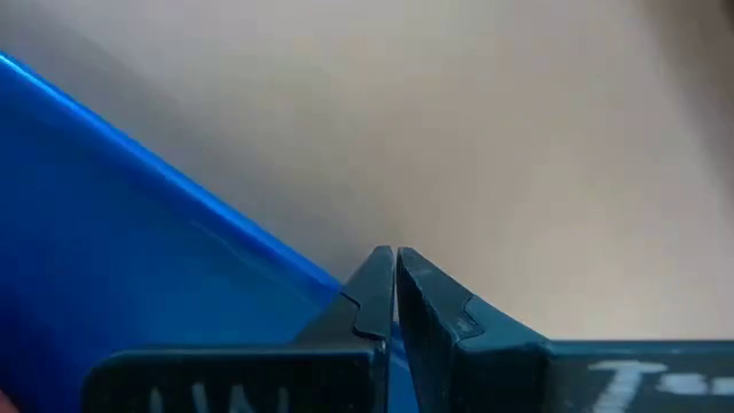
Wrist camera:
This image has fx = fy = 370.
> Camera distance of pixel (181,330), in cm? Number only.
14.1
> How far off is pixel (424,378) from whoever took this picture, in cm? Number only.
7.7
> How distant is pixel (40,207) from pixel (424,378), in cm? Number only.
13.9
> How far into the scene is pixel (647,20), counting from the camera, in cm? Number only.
11.7
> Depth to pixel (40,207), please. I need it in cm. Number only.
12.7
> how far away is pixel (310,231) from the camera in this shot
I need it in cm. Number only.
14.9
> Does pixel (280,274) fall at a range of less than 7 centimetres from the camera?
No.
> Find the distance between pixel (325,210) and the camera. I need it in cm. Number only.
14.7
